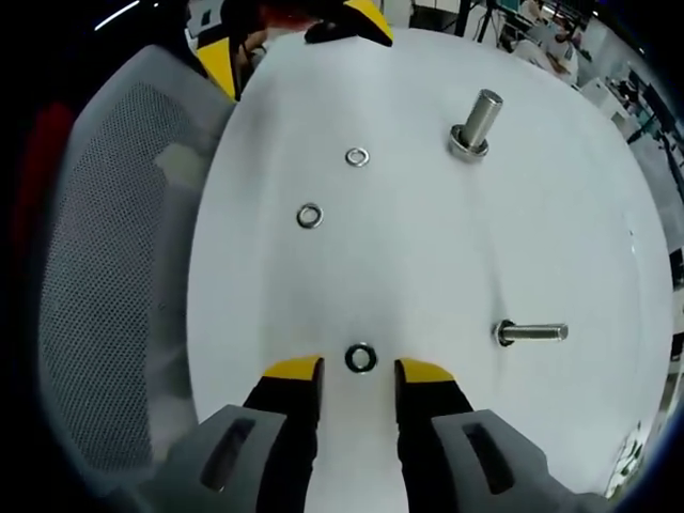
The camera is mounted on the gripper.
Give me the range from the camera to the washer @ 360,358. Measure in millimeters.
About 128 mm.
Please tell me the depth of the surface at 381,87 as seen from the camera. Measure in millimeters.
Its depth is about 192 mm.
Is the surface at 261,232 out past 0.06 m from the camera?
yes
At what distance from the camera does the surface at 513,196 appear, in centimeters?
The surface at 513,196 sits about 15.1 cm away.
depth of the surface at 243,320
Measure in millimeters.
It's 138 mm away.
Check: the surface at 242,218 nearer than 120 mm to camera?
no
